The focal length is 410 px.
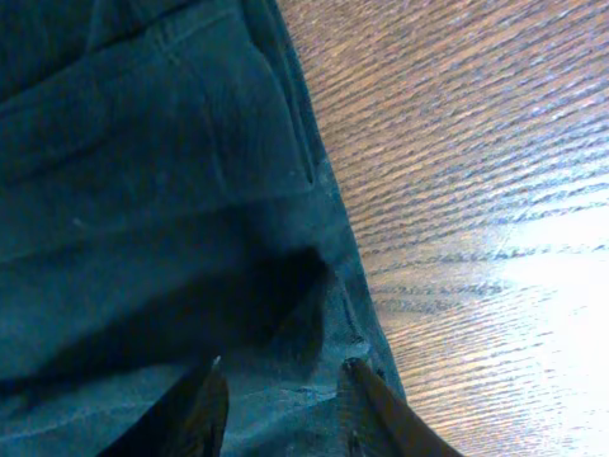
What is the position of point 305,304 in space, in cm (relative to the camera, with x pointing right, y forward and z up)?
(0.0, 13.2, -2.4)

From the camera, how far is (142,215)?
0.133 metres

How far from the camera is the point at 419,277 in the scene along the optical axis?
129 mm

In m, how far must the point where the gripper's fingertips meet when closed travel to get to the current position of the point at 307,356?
0.039

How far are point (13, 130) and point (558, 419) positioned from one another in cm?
20.0

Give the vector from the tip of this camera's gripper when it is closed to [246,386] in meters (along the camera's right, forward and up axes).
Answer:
(-0.014, 0.046, -0.020)

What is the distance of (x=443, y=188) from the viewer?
0.121 m

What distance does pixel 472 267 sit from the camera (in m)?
0.125

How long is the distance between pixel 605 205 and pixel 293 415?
4.56 inches

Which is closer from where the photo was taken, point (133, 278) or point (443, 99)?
point (443, 99)

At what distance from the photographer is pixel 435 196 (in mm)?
122

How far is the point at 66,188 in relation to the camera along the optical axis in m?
0.133

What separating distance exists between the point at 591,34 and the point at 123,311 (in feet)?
0.541

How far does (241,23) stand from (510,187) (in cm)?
8.8

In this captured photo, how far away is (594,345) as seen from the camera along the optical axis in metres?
0.125

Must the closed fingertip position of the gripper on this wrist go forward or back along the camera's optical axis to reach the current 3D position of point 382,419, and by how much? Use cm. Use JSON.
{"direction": "back", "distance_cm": 3.1}

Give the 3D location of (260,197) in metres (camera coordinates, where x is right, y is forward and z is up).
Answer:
(-0.013, 0.125, 0.009)

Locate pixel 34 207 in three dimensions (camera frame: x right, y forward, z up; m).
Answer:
(-0.093, 0.136, 0.007)

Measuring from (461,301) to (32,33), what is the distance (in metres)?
0.161

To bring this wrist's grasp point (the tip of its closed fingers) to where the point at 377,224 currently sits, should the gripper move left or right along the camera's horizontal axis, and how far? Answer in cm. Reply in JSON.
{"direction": "right", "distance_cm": 2.8}

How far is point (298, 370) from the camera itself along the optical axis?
135mm

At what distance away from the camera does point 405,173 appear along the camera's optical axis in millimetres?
122

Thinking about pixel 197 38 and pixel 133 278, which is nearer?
pixel 197 38

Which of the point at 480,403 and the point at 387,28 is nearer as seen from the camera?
the point at 387,28

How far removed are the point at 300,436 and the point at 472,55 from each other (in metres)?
0.135
